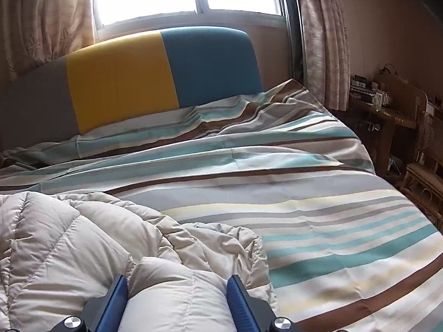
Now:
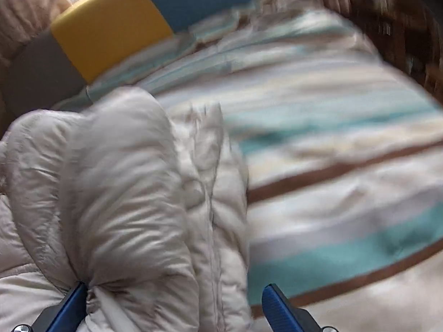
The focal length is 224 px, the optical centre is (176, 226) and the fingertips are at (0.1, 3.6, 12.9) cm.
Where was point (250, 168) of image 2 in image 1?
[279, 306]
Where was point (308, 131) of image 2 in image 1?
[332, 269]
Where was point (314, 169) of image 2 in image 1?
[338, 310]
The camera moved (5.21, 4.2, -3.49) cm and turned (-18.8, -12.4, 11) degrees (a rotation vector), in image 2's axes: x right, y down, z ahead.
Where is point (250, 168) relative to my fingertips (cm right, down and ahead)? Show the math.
Match in image 1: (279, 306)
Lens distortion: too large to triangulate
Depth ≈ 17.4 cm
Right of the camera ≈ 6.2 cm
Down from the camera ≈ -4.9 cm
Offset = (right, down, depth) − fingertips = (6.2, -4.9, 17.4) − (0.1, 3.6, 12.9) = (6.1, -8.5, 4.5) cm
Would the fingertips close on that exact spot? no
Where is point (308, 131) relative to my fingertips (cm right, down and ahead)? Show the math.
Match in image 1: (332, 269)
Lens distortion: too large to triangulate
Depth ≈ 16.1 cm
Right of the camera ≈ 11.9 cm
Down from the camera ≈ -8.6 cm
Offset = (right, down, depth) − fingertips = (11.9, -8.6, 16.1) − (0.1, 3.6, 12.9) = (11.8, -12.2, 3.2) cm
Would the fingertips close on that exact spot? no
